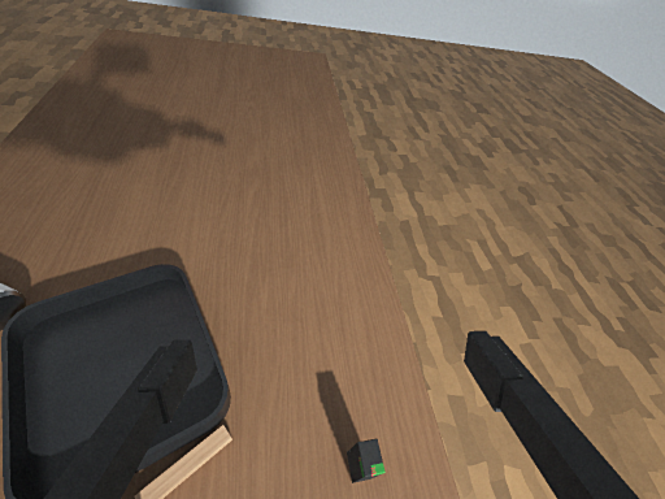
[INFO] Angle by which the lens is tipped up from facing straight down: 41°
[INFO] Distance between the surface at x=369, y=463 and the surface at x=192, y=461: 174 millimeters
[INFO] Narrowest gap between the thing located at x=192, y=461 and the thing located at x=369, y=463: 124 millimeters
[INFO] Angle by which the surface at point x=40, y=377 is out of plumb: 90°
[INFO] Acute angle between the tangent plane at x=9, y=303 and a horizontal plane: 90°
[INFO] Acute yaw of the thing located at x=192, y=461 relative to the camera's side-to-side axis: 42°
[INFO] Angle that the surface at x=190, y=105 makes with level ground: 0°
